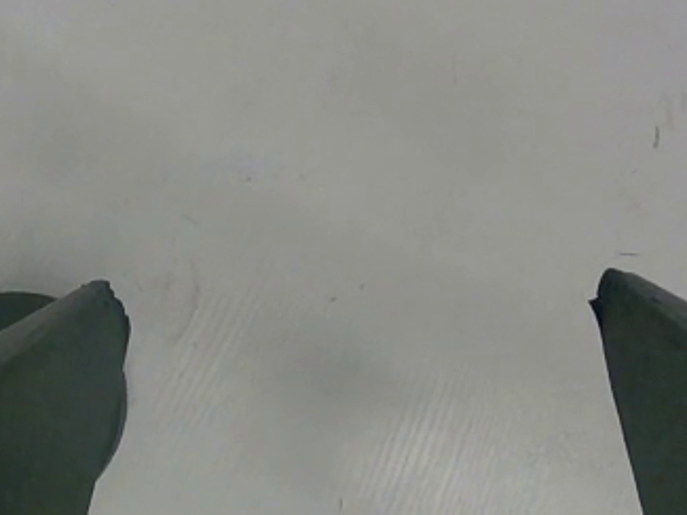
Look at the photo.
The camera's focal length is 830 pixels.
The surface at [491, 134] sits 447 millimeters from the camera.
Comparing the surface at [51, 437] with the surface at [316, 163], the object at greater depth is the surface at [316, 163].
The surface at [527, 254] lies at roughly 439 millimeters from the camera.
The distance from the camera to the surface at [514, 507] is 421 millimeters.
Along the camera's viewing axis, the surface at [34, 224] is 432 millimeters out.
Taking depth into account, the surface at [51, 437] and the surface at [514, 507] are 343 millimeters apart.
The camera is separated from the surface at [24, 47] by 445 millimeters.
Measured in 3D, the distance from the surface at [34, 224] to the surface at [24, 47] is 99 millimeters.
